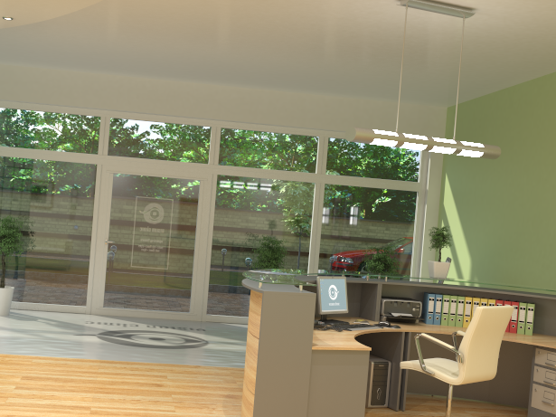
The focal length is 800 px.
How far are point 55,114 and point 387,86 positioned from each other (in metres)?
4.74

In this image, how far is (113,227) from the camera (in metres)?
11.7

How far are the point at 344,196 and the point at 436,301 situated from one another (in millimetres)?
4861

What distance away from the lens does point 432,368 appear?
6142 millimetres

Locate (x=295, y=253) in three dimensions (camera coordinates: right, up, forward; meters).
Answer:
(0.25, -0.68, 12.16)

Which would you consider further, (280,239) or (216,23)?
(280,239)

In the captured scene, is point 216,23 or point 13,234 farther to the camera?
point 13,234

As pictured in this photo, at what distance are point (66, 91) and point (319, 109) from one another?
3735 millimetres

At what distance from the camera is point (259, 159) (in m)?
12.1

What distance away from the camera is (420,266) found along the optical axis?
1241 centimetres

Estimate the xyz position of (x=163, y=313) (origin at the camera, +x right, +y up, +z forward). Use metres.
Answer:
(-1.70, -1.56, 11.77)

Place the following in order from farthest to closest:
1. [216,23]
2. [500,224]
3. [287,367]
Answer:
[500,224] > [216,23] > [287,367]

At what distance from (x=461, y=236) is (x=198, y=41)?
16.0ft

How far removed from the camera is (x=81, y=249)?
11.6m

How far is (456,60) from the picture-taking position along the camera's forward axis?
9.13 m

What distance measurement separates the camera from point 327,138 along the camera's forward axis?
12.2 metres

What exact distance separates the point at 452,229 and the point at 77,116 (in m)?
5.71

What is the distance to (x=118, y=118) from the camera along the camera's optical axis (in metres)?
11.7

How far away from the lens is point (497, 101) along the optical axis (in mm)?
10799

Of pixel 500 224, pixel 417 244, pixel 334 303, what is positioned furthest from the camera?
pixel 417 244

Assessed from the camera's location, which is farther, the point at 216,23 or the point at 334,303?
the point at 216,23

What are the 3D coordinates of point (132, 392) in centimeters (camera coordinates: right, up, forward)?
(-124, -157, 674)

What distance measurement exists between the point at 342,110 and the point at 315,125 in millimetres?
457
